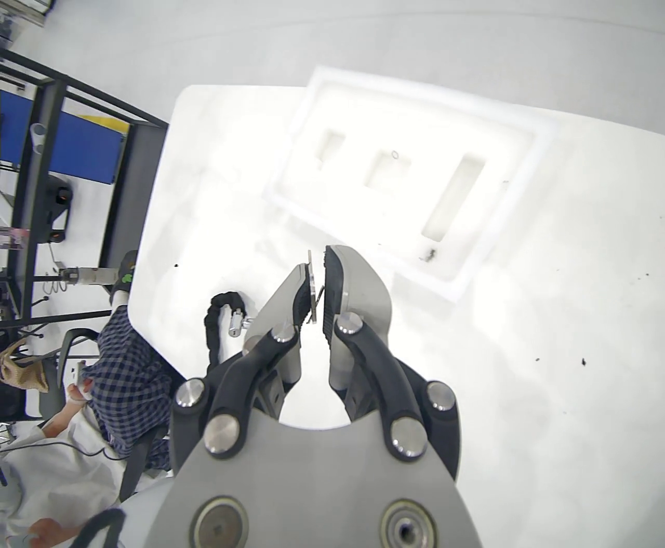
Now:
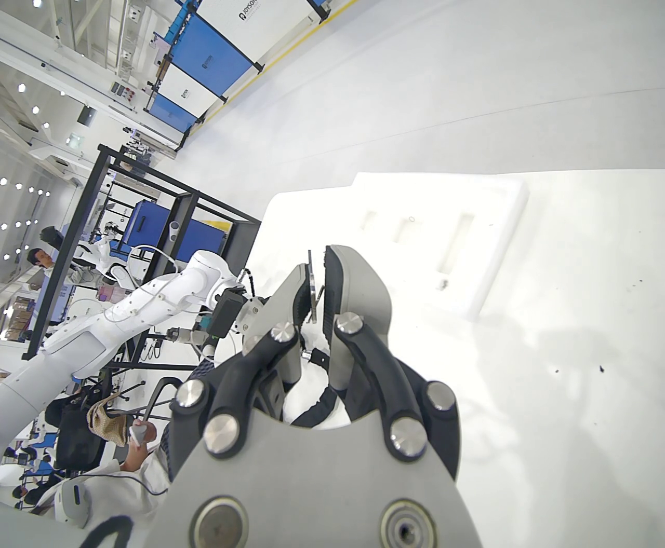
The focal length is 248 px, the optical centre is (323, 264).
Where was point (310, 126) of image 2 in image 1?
out of view
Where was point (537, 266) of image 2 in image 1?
[542, 241]
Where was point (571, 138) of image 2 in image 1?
[547, 65]
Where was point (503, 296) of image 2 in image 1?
[495, 271]
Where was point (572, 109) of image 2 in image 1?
[555, 30]
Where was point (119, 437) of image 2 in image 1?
[39, 384]
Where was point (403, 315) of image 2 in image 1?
hidden
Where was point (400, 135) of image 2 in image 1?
[357, 19]
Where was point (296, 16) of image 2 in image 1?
out of view
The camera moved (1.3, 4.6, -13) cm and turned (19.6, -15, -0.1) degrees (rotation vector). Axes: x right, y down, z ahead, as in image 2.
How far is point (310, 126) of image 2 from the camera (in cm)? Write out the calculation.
In image 1: out of view, so can't triangulate
Estimated depth ~ 201.0 cm
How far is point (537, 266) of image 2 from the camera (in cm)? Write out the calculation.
In image 1: (542, 241)
Lens distortion: too large to triangulate
Estimated depth ~ 30.7 cm
